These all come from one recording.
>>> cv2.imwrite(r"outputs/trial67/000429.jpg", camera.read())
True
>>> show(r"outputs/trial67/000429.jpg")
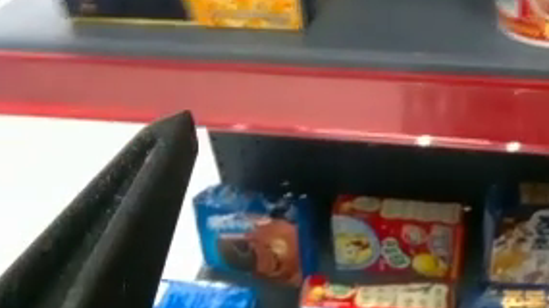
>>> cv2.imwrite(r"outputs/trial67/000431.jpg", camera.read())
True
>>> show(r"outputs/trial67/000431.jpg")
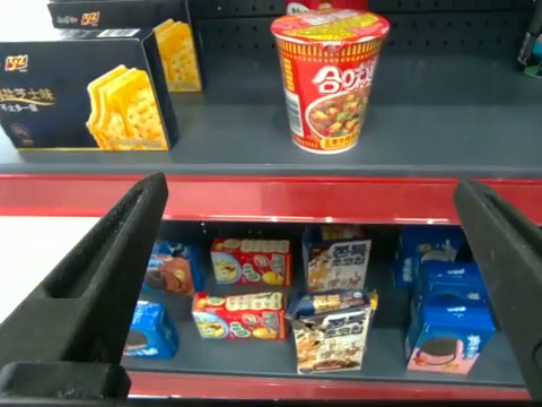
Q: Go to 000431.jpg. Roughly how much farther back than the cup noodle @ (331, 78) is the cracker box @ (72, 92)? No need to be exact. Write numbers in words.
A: Four centimetres.
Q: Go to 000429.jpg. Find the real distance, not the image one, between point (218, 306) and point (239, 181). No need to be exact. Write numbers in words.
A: Nineteen centimetres.
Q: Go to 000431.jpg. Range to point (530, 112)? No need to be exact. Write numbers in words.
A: Thirty-eight centimetres.
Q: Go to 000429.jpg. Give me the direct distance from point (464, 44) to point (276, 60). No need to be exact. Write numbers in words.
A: Eleven centimetres.
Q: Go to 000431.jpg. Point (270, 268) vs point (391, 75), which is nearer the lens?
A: Point (391, 75).
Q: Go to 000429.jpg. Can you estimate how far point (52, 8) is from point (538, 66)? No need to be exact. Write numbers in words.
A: Thirty-two centimetres.
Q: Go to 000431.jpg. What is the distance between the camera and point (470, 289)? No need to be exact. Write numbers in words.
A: Fifty-five centimetres.
